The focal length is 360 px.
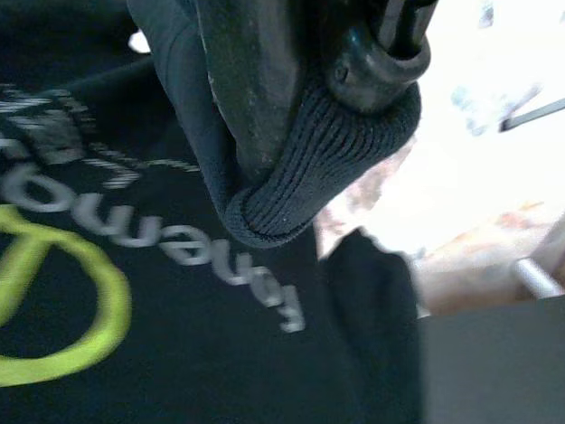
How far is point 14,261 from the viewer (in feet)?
0.489

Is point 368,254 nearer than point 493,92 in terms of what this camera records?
Yes

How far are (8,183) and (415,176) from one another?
807mm

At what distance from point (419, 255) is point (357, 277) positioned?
2.522 feet

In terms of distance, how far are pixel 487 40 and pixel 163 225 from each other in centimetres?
75.6

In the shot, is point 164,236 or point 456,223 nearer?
point 164,236

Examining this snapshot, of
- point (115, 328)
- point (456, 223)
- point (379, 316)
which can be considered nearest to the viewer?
point (115, 328)

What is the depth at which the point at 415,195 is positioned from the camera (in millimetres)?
872

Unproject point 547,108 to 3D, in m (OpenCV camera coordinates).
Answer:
(0.511, -0.199, 0.693)

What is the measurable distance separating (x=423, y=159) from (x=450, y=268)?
1.202ft

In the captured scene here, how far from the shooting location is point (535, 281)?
0.974 m

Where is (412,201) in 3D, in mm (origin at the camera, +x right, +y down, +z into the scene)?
(317, -27, 879)

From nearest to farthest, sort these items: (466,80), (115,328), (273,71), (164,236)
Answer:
(273,71), (115,328), (164,236), (466,80)

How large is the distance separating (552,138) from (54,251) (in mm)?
1027

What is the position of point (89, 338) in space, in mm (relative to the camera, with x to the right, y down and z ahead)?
(-78, 51, 144)

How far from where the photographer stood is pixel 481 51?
0.705 m

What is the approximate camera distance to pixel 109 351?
0.476 feet

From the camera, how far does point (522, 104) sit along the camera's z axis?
30.93 inches

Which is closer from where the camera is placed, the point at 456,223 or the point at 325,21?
the point at 325,21

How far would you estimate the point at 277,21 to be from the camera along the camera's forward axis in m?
0.074

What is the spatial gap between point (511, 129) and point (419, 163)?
207 millimetres

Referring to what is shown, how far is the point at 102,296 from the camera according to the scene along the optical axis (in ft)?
0.514

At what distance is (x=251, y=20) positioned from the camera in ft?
0.244
